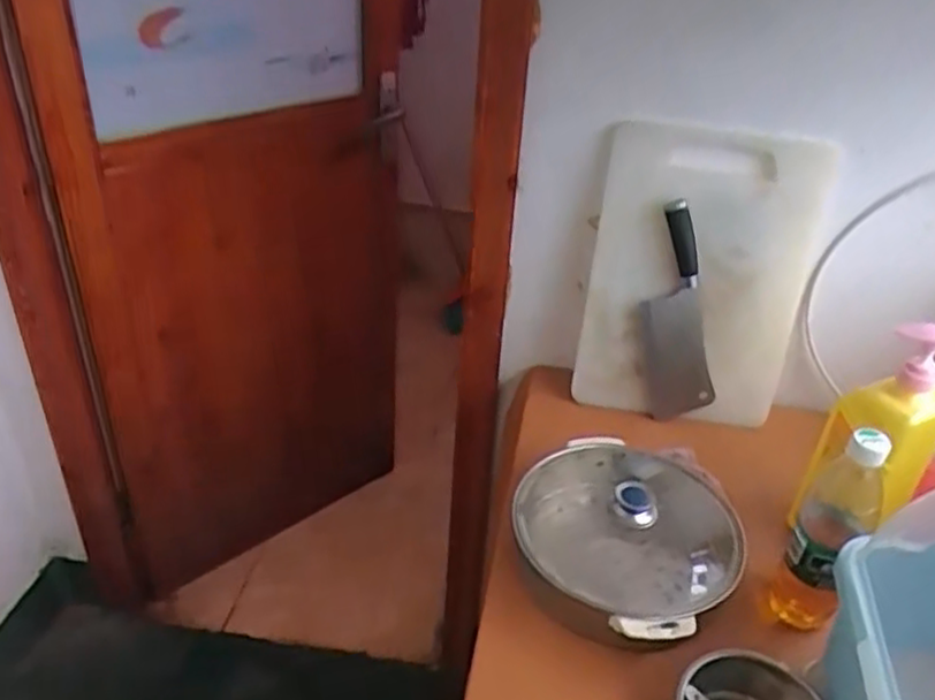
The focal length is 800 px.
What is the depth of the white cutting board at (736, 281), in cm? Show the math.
Opposite edges: (737, 130), (690, 416)
Physical size ≈ 36.5 cm
Size in pixels = √((737 − 690)² + (416 − 130)²) = 290 px
Depth = focal length × physical size / size in pixels = 800 × 36.5 / 290 = 100.7 cm
